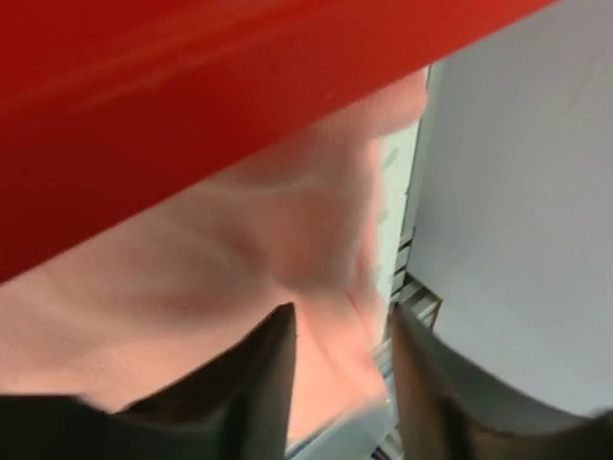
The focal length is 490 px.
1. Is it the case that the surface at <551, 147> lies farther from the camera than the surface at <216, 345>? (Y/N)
Y.
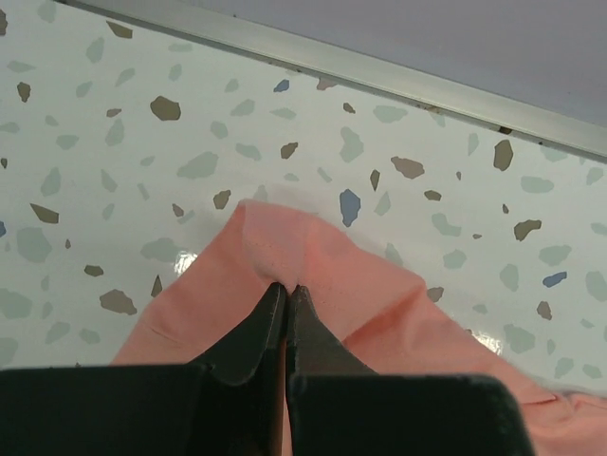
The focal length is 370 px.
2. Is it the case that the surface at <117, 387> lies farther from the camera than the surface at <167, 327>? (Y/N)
N.
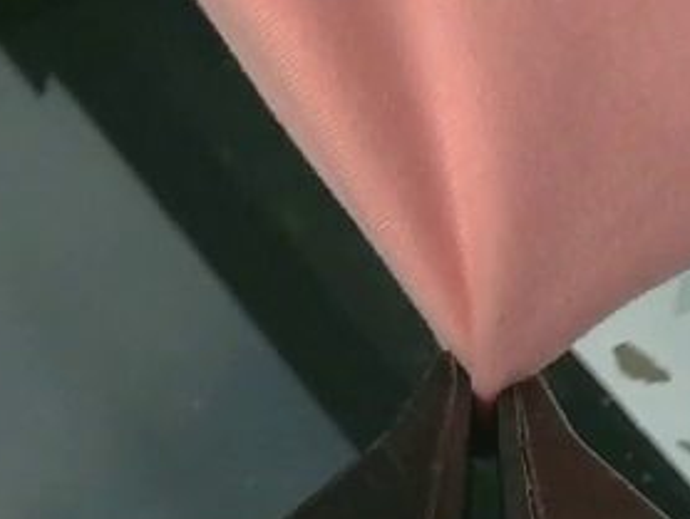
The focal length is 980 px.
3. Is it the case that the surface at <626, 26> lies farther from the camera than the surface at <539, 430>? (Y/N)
Y.
